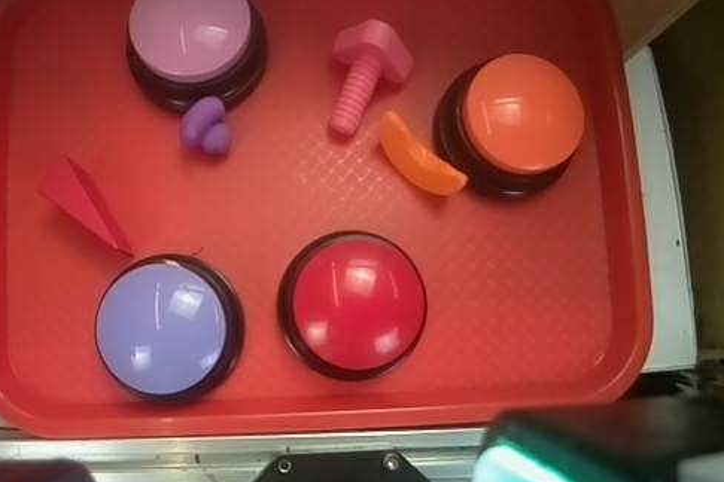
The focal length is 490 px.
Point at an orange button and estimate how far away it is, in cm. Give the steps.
Pixel: (520, 119)
Edges: (478, 70), (567, 159)
Size in the image = sqrt((567 - 478)**2 + (159 - 70)**2) = 126 px
Actual size ~ 7.3 cm
Distance from the camera = focal length * actual size / size in the image = 490 * 7.3 / 126 = 28.4 cm
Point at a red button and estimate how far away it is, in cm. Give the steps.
Pixel: (350, 304)
Edges: (300, 253), (403, 356)
Size in the image = sqrt((403 - 300)**2 + (356 - 253)**2) = 146 px
Actual size ~ 8.3 cm
Distance from the camera = focal length * actual size / size in the image = 490 * 8.3 / 146 = 27.9 cm
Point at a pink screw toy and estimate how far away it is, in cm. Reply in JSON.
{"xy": [364, 70], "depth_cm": 28.5}
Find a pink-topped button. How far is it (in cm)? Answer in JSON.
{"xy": [195, 31], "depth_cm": 27.6}
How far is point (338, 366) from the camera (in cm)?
27.6
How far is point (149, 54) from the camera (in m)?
0.276
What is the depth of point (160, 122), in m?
0.301
